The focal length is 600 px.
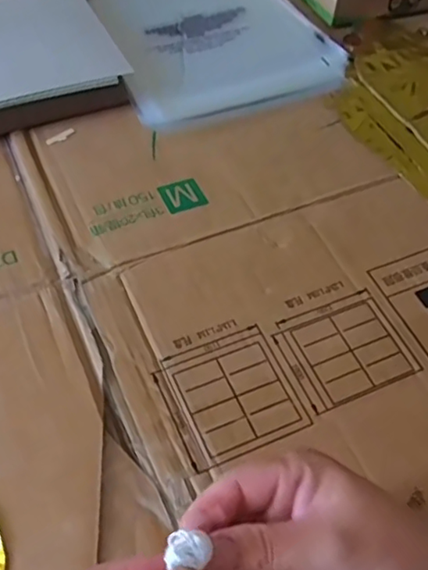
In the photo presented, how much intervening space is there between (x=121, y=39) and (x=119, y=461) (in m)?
0.437

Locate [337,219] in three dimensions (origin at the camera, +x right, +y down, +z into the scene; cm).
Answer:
(9.9, -5.3, 48.6)

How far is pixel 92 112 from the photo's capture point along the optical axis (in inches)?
21.79

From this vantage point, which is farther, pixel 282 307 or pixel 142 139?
pixel 142 139

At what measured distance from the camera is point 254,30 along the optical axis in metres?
0.644

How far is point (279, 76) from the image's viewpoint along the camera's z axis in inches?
23.60

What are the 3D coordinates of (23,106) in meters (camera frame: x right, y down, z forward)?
(-0.170, -0.159, 0.535)

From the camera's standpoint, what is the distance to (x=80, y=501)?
0.345m

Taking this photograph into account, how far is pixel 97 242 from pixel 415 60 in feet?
1.285

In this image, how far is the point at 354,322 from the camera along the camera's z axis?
1.419 ft

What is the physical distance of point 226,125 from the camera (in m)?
0.556

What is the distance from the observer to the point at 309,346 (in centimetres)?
41.9

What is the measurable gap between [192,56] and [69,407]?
0.391 m

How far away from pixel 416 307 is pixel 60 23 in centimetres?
43.3

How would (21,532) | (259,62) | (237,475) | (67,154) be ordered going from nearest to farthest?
(237,475) < (21,532) < (67,154) < (259,62)

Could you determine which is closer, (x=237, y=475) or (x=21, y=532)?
(x=237, y=475)

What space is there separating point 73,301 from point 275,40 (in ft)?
1.231

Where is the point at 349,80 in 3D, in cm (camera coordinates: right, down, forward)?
(13.4, -20.3, 60.1)

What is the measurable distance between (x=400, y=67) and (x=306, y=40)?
0.326 feet

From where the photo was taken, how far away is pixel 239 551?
0.819 feet

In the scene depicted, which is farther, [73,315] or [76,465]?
[73,315]

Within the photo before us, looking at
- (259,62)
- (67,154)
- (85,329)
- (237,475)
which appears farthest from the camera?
(259,62)

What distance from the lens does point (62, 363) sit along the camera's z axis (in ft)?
1.309
